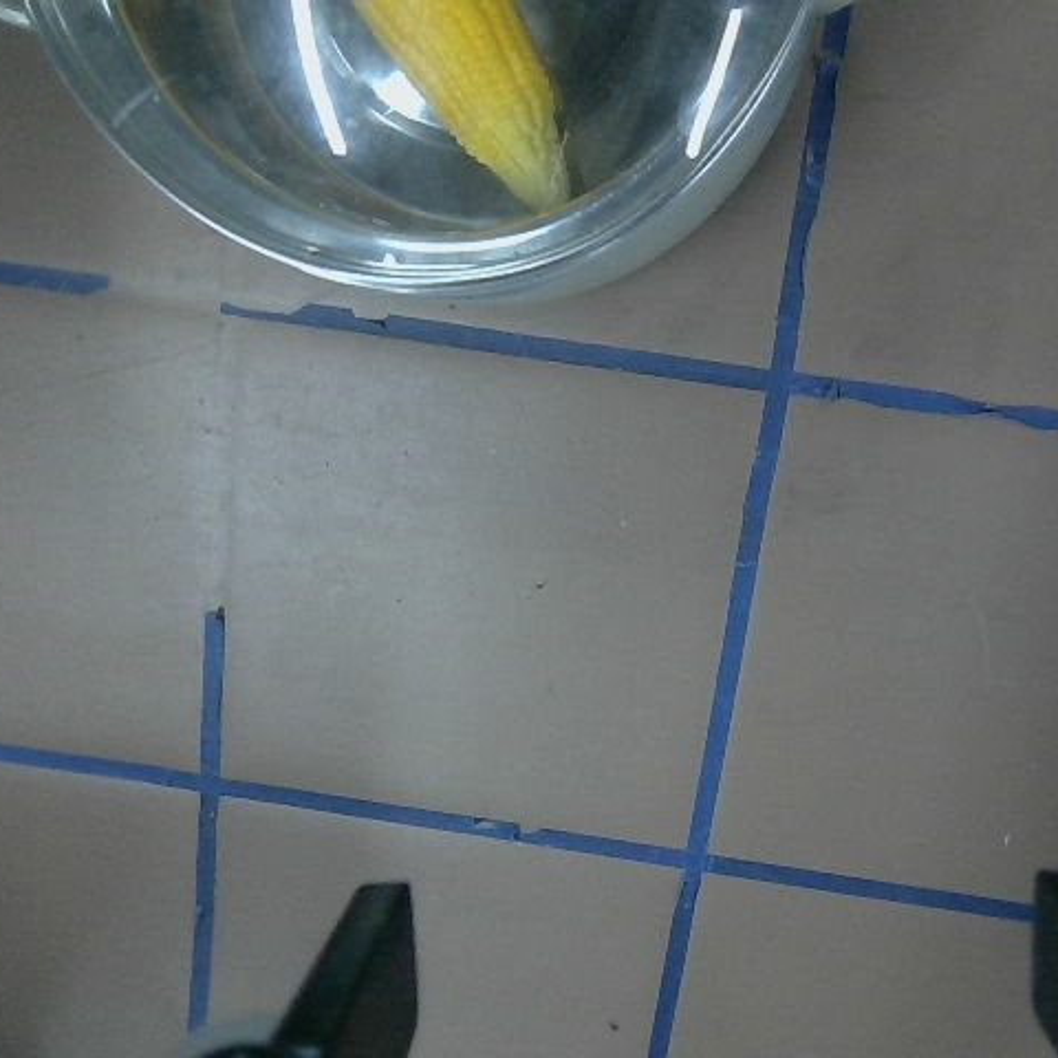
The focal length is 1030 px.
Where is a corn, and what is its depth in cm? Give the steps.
Location: (468, 54)
Edges: (440, 116), (533, 45)
Span in pixels = √((533 - 440)² + (116 - 45)²) = 117 px
Real span ≈ 3.9 cm
Distance from the camera = focal length · real span / span in pixels = 1030 · 3.9 / 117 = 34.3 cm
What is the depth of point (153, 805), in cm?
50.8
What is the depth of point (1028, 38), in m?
0.402
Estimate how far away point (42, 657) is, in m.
0.494
